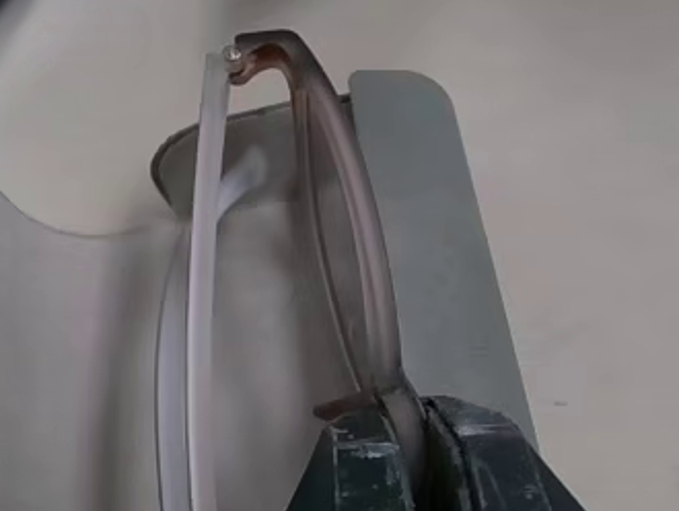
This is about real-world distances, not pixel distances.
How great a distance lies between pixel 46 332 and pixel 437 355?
0.075m

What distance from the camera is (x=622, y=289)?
147mm

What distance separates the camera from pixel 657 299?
0.145m

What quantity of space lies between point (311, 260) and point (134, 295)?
3.4 centimetres

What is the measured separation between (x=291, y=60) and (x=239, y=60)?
1.3cm

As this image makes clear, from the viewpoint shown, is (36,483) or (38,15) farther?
(38,15)

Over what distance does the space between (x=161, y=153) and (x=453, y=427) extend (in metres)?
0.089

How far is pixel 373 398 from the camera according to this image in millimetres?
102

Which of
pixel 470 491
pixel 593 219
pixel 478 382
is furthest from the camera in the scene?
pixel 593 219

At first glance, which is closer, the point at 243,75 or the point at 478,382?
the point at 478,382

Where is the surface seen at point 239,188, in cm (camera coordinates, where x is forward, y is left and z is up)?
(14.6, 1.8, 1.2)

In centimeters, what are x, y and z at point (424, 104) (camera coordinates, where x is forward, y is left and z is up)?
(13.8, -1.4, 2.5)

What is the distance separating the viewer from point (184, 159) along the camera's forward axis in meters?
0.149

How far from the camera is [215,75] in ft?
0.509

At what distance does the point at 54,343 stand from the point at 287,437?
49 mm

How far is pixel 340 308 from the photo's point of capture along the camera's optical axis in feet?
0.422

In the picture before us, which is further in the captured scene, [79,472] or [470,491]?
[79,472]

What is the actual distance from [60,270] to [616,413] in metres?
0.103

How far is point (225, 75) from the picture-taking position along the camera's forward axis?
0.155m

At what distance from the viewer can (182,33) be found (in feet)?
0.633

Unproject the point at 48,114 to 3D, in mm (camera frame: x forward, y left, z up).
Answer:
(187, 66, 32)

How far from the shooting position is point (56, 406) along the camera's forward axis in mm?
138

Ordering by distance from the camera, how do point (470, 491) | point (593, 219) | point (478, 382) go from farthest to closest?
point (593, 219) > point (478, 382) > point (470, 491)
